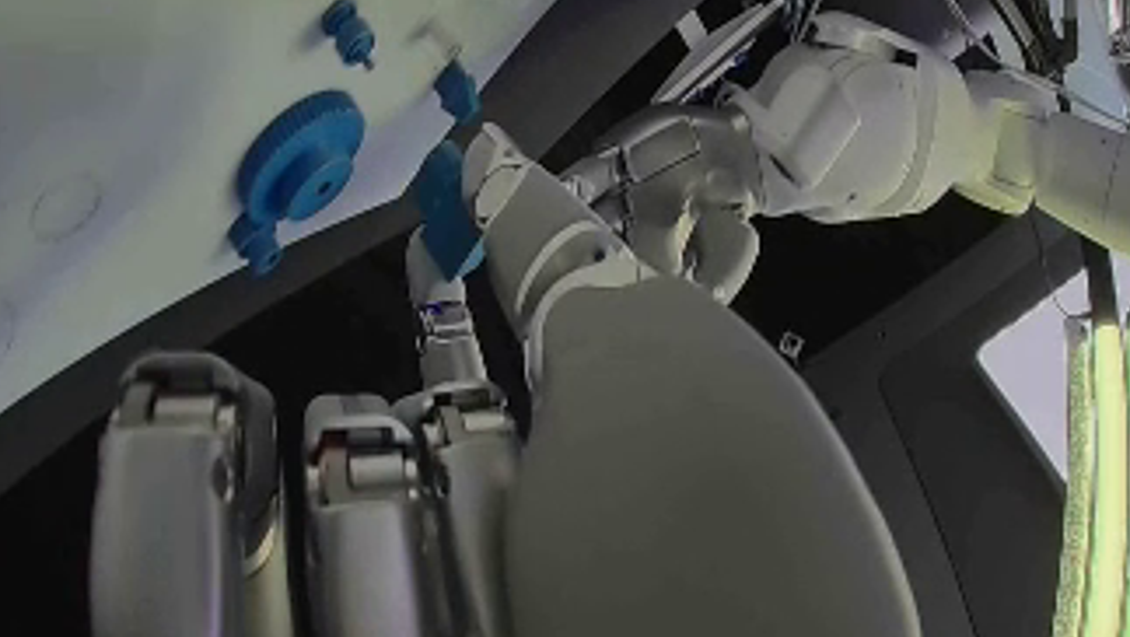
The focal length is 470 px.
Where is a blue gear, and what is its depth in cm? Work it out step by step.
Pixel: (302, 159)
Edges: (247, 216), (356, 107)
Size in the image = √((356 - 247)² + (216 - 107)²) = 154 px
Actual size ≈ 5.8 cm
Distance from the camera = focal length × actual size / size in the image = 470 × 5.8 / 154 = 17.7 cm
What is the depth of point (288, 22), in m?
0.120
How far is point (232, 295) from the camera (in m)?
0.257
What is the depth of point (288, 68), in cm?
13.7
